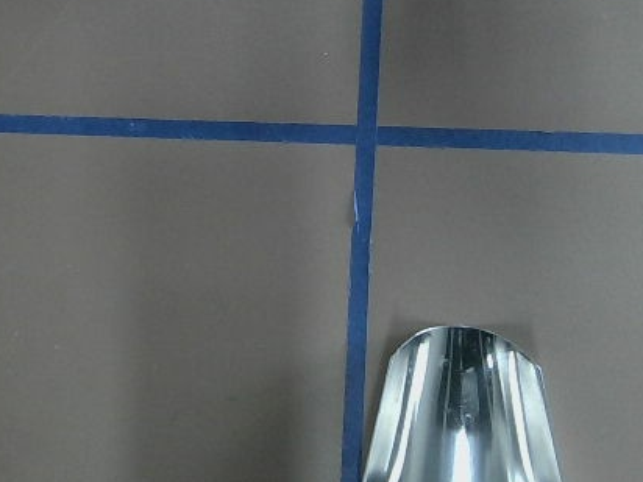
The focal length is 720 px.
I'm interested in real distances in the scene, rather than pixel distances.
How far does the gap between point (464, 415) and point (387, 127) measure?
0.146 m

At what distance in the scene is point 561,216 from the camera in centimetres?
35.9

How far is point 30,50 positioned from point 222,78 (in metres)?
0.106

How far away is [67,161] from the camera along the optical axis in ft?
1.240

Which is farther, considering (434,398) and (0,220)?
(0,220)

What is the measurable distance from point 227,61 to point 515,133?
0.151m

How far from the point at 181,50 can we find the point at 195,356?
159 mm

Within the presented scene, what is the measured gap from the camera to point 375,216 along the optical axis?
0.366 meters

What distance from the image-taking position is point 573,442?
36.3 cm

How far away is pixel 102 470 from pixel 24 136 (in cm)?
18.1

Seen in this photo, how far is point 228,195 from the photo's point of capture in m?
0.372

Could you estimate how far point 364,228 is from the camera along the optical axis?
367mm

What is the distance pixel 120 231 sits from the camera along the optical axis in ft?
1.237

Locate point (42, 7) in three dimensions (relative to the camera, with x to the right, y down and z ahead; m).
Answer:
(-0.149, -0.125, 0.376)

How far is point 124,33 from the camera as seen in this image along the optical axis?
1.225 feet

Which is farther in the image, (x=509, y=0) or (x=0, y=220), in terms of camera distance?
(x=0, y=220)

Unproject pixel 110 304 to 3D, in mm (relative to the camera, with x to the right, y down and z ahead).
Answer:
(-111, 33, 379)

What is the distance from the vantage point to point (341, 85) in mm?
365

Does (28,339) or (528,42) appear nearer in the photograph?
(528,42)

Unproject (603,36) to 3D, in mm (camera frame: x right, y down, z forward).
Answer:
(139, -101, 354)

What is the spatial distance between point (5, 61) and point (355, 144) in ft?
0.633
